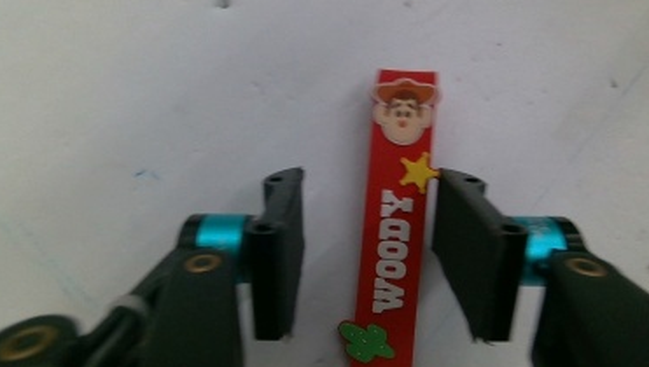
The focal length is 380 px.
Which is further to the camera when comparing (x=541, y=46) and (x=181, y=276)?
(x=541, y=46)

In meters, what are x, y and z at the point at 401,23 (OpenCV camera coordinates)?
(0.025, -0.051, 0.120)

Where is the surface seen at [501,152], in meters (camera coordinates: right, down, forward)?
(0.054, -0.009, 0.114)

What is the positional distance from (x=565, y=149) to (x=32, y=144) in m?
0.160

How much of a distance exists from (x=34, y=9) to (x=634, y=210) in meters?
0.195

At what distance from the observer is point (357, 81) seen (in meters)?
0.117

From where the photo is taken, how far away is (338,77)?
0.117 metres

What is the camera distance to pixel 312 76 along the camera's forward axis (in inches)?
4.62

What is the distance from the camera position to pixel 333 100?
0.381ft

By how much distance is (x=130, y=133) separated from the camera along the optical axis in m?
0.114

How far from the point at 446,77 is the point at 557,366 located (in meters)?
0.084

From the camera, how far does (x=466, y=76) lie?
0.118 meters

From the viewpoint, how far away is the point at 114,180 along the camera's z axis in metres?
0.112

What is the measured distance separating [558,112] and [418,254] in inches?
2.67

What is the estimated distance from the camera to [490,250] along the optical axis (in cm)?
6.8

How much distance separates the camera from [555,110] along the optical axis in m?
0.116

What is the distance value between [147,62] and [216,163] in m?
0.039

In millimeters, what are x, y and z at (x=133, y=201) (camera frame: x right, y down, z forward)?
(-55, 5, 111)

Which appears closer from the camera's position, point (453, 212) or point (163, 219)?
point (453, 212)

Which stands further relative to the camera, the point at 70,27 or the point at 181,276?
the point at 70,27

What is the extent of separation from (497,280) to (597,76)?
0.092 m
